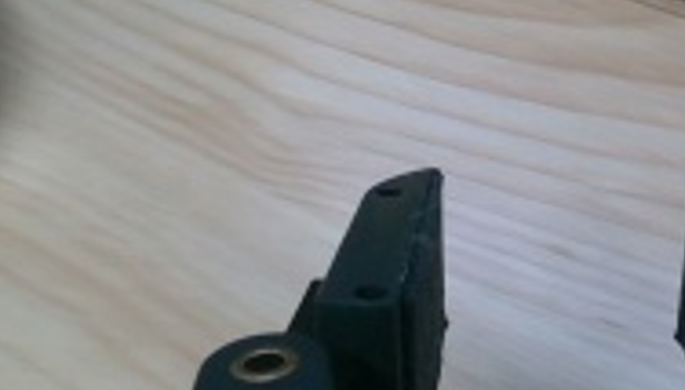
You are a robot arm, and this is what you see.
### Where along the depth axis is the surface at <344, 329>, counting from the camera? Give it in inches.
2.9 inches

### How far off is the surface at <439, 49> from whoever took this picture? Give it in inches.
6.7 inches

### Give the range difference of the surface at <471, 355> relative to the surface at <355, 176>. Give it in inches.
-1.0 inches

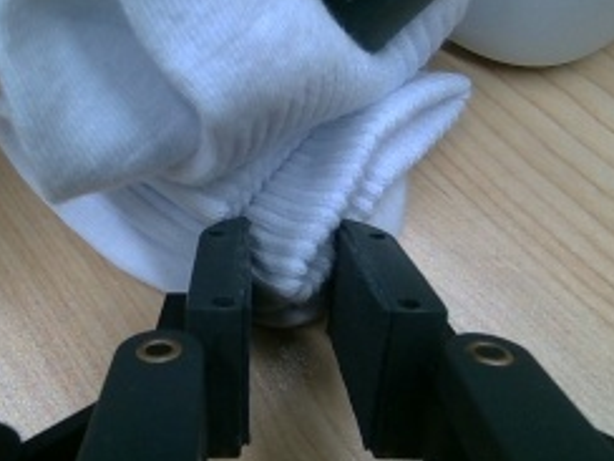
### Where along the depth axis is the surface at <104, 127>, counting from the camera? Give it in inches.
2.8 inches

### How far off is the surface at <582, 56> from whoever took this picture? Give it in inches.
5.7 inches

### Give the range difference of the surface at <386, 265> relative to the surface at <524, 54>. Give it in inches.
-2.3 inches

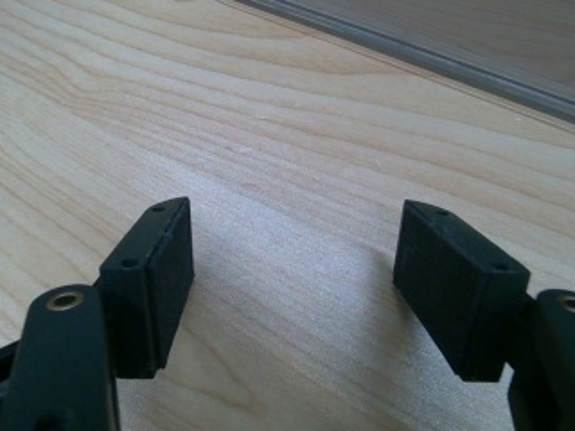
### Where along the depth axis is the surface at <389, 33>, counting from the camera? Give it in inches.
6.3 inches

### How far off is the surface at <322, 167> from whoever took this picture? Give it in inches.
4.9 inches

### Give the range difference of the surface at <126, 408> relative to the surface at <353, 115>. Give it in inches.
-2.0 inches

